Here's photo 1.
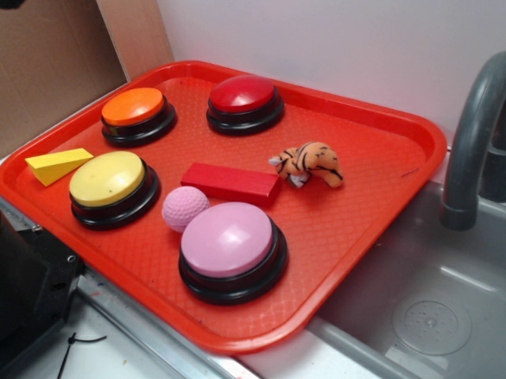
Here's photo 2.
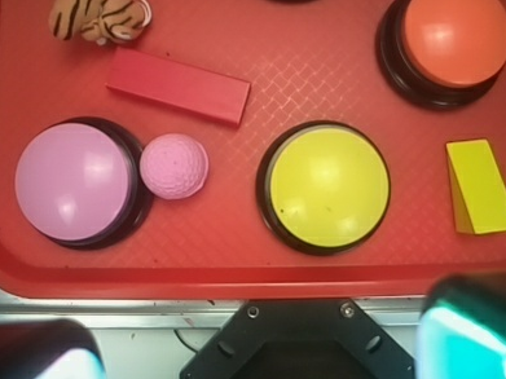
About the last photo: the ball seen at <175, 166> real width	4.0 centimetres
